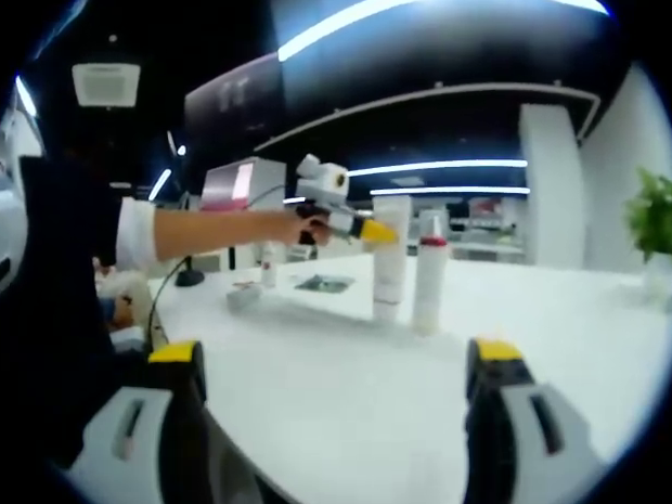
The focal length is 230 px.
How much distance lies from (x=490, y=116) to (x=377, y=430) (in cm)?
384.8

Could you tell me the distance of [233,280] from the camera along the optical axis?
0.569m

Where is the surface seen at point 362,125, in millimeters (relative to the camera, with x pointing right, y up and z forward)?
(469, 2236, 3542)

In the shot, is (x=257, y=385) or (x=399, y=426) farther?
(x=257, y=385)

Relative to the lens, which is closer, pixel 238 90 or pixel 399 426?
pixel 399 426

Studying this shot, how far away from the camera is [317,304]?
41.7cm

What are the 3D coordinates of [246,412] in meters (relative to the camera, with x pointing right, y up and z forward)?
(-0.070, -0.126, 0.135)

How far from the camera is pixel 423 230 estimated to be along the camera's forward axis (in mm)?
287

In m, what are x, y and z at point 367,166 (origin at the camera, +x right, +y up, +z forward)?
(0.774, 2.071, 5.184)

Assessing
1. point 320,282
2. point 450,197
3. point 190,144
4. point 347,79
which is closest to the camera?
point 320,282

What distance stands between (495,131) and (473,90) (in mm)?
1342

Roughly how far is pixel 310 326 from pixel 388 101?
316.9 cm

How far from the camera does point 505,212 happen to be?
4170 mm

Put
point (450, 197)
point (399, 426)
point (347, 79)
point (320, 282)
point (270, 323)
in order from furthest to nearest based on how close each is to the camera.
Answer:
point (450, 197) → point (347, 79) → point (320, 282) → point (270, 323) → point (399, 426)

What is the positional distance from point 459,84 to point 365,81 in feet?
3.844

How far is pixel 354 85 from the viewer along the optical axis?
233.3 centimetres

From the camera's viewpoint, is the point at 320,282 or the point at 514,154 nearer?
the point at 320,282

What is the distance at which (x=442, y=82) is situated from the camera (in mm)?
1874

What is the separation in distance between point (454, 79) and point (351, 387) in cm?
305.7

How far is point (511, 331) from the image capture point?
0.248m

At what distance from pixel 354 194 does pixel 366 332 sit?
5635mm

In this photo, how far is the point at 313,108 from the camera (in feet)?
9.673

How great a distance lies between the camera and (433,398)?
0.153 metres
